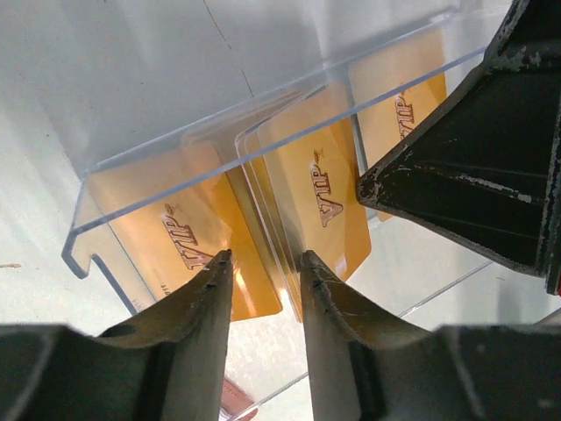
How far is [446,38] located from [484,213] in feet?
0.352

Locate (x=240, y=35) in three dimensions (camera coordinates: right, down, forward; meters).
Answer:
(-0.016, -0.070, 0.151)

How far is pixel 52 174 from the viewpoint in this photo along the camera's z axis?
0.463 feet

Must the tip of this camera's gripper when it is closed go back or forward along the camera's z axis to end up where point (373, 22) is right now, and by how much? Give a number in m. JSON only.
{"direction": "forward", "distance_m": 0.023}

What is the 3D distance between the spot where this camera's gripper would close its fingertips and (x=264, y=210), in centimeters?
1.9

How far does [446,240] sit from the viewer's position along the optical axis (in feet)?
0.824

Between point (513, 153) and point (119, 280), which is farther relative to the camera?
point (119, 280)

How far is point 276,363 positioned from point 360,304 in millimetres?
156

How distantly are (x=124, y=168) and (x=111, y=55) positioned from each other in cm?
4.2

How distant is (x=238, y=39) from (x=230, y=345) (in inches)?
6.10

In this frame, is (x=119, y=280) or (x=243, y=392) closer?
(x=119, y=280)

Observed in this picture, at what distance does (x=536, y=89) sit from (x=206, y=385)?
0.382 feet

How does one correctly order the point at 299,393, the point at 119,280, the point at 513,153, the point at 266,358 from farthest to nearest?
the point at 299,393, the point at 266,358, the point at 119,280, the point at 513,153

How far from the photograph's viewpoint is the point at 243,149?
140 millimetres

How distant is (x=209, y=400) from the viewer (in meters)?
0.089

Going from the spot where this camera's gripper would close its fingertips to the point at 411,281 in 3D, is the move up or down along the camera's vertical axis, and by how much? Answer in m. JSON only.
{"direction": "down", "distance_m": 0.028}

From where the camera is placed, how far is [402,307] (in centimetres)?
25.9

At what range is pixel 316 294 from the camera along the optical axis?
9.9 cm

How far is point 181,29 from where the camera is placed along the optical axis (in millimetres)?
141

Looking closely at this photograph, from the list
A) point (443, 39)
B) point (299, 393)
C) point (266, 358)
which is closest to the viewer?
point (443, 39)

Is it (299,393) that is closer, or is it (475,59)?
(475,59)

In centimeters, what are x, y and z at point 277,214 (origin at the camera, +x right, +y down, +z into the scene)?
(-0.1, 0.2, 15.1)

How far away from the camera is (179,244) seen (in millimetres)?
159

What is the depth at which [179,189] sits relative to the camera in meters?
0.144

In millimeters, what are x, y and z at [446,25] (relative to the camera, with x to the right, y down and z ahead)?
(82, -91, 188)

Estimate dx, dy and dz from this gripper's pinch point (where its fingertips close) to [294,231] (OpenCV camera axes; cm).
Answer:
(1.2, -1.0, 0.7)

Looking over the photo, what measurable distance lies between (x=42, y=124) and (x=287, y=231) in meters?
0.101
